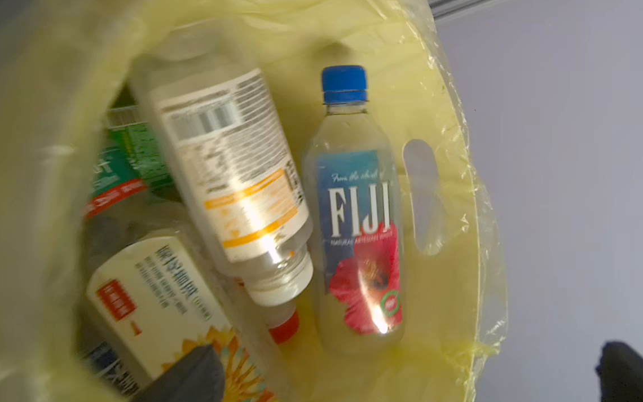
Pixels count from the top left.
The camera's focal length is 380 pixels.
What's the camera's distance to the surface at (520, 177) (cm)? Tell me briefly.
55 cm, roughly.
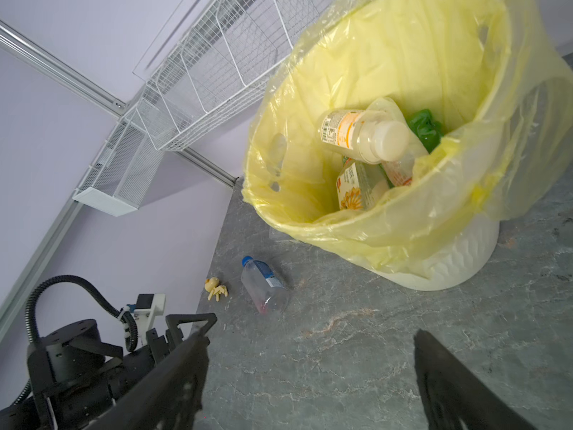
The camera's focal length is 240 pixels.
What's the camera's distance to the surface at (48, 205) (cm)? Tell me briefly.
64 cm, roughly.
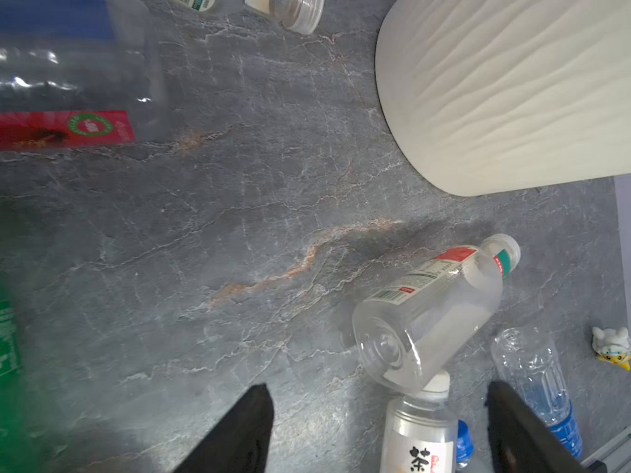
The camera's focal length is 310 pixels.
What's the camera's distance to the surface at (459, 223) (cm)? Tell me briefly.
33 cm, roughly.
